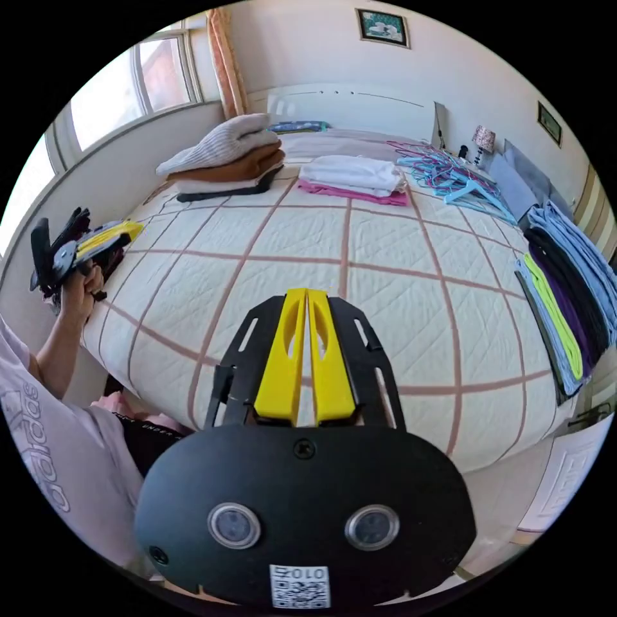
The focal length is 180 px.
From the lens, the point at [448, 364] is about 0.198 meters away.
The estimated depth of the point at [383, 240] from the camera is 0.313 meters.
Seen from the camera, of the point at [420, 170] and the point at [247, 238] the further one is the point at [420, 170].
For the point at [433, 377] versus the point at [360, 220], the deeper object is the point at [360, 220].
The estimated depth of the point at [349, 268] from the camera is 0.279 meters.
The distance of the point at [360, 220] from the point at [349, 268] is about 0.150 meters.
